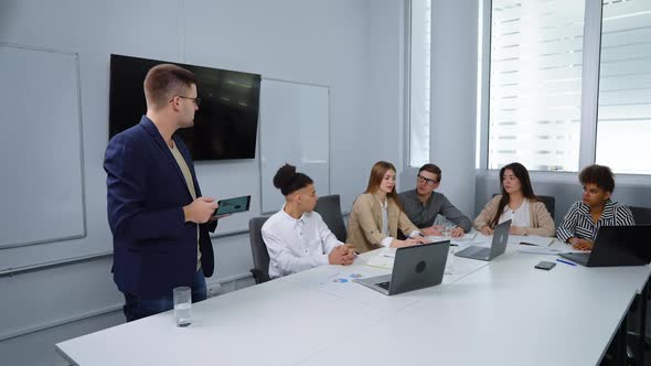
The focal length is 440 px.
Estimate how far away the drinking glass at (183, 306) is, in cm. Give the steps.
Endpoints: (182, 286), (182, 326)
Physical span ≈ 15.1 cm
Span in pixels = 326 - 286 = 40 px
Depth = focal length · physical span / span in pixels = 440 · 15.1 / 40 = 166.1 cm
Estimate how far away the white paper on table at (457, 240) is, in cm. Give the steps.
Endpoints: (426, 236), (477, 236)
Physical span ≈ 36.4 cm
Span in pixels = 477 - 426 = 51 px
Depth = focal length · physical span / span in pixels = 440 · 36.4 / 51 = 314.0 cm
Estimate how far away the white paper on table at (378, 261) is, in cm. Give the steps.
Endpoints: (366, 261), (393, 264)
Physical span ≈ 15.3 cm
Span in pixels = √((393 - 366)² + (264 - 261)²) = 27 px
Depth = focal length · physical span / span in pixels = 440 · 15.3 / 27 = 249.3 cm
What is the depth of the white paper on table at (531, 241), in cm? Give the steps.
Endpoints: (508, 239), (553, 242)
Physical span ≈ 31.7 cm
Span in pixels = √((553 - 508)² + (242 - 239)²) = 45 px
Depth = focal length · physical span / span in pixels = 440 · 31.7 / 45 = 310.0 cm
